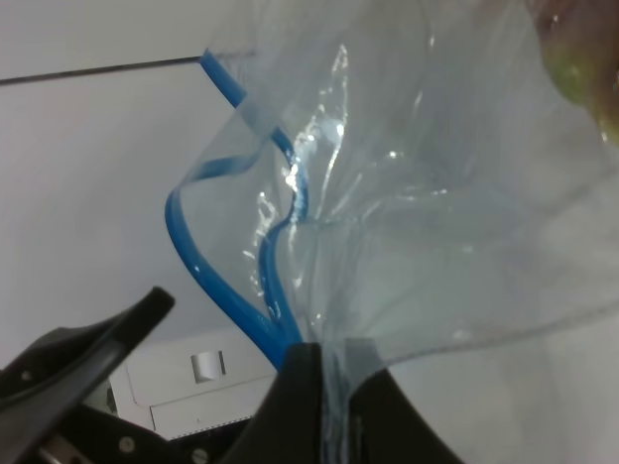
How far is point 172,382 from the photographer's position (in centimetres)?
137.9

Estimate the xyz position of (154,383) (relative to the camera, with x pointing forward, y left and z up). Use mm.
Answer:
(1374, 355, -346)

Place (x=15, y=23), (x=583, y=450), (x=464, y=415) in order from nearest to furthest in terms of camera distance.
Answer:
(x=583, y=450) < (x=464, y=415) < (x=15, y=23)

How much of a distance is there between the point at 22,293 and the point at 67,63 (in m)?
0.324

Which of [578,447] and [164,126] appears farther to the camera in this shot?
[164,126]

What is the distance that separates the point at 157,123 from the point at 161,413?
874 millimetres

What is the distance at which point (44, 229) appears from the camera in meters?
0.798

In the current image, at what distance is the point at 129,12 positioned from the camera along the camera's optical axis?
2.291ft

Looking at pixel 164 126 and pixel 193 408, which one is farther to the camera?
pixel 193 408

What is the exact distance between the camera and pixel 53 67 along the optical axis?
0.721 meters

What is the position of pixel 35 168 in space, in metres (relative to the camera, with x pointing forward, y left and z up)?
(0.763, 0.347, 0.081)

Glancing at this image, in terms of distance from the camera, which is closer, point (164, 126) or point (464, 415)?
point (464, 415)

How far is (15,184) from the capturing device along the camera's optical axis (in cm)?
76.7

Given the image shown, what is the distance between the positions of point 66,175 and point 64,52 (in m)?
0.155

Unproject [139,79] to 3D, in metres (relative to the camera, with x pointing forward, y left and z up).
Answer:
(0.742, 0.210, 0.188)

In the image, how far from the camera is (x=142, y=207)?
810 millimetres

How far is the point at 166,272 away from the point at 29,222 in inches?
7.44

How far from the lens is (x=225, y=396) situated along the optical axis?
1416 mm

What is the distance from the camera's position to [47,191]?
2.552ft

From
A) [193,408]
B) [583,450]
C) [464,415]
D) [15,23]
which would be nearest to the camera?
[583,450]

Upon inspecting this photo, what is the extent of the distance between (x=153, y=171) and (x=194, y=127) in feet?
0.268

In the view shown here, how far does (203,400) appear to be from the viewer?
141.2 centimetres

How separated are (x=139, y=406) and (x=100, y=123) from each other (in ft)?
2.790
